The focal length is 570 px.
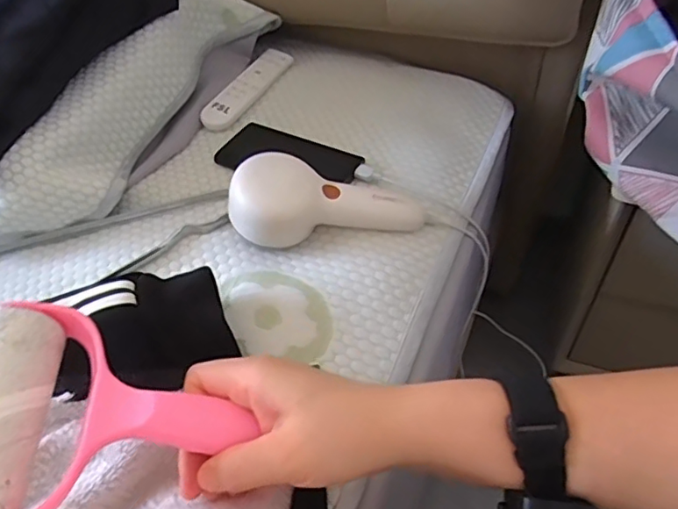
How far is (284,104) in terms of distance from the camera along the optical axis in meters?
0.654

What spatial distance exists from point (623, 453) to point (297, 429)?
15.4 centimetres

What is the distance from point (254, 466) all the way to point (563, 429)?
0.495ft

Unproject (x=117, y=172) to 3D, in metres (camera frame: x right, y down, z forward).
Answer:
(-0.222, -0.082, 0.555)

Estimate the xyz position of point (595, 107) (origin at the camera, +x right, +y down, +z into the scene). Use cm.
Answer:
(25.3, -14.5, 57.6)

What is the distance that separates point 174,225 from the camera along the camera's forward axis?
1.725 ft

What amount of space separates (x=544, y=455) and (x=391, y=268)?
22.6 cm

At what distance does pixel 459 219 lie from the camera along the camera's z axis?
0.531 m

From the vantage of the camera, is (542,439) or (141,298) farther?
(141,298)

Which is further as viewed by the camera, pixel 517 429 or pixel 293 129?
pixel 293 129

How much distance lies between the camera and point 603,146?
570 mm

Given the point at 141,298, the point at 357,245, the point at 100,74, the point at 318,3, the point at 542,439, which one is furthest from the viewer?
the point at 318,3

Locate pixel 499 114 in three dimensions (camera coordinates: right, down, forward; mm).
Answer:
(179, -156, 644)

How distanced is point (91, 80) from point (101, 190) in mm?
121

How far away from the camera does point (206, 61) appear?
0.646 m

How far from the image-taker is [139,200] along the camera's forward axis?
1.823 ft

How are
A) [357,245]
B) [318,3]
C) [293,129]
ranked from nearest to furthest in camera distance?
[357,245] → [293,129] → [318,3]

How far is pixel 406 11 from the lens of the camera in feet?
2.102

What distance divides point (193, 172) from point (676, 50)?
0.450m

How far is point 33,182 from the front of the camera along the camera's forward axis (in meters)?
0.483

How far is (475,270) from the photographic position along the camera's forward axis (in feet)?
1.762

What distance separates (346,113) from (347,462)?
42.9 cm
